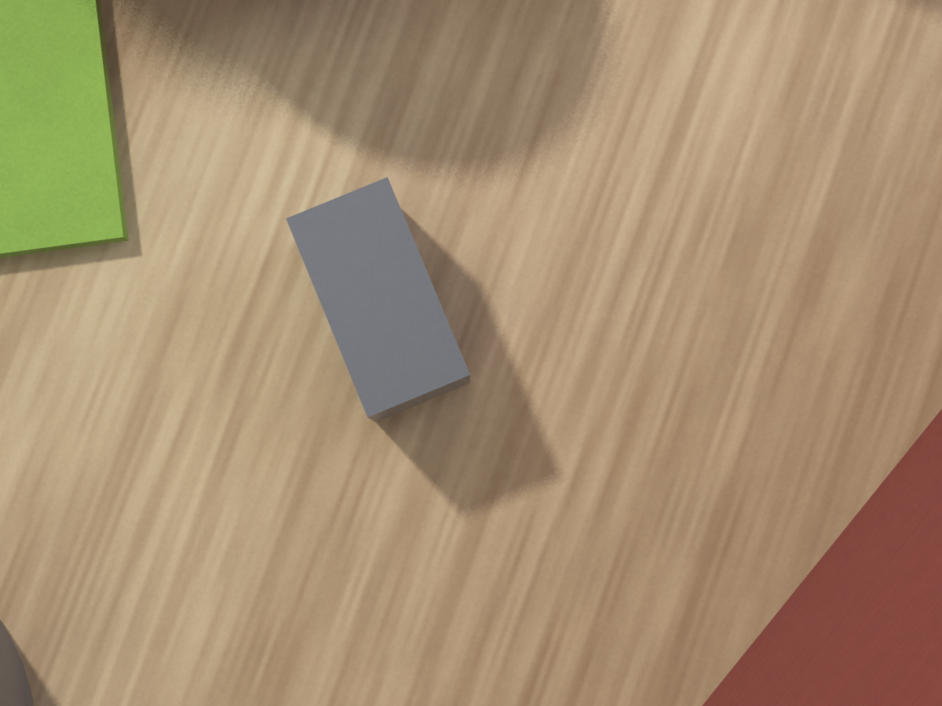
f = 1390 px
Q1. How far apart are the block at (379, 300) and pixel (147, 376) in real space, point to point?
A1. 0.056 m.

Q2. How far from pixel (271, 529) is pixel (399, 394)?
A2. 0.044 m.

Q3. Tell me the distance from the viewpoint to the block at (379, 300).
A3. 0.263 m.

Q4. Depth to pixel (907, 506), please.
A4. 0.256 m.

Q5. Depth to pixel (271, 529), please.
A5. 0.282 m.

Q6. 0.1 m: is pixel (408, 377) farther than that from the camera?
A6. Yes.

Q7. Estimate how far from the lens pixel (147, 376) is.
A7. 0.285 m.

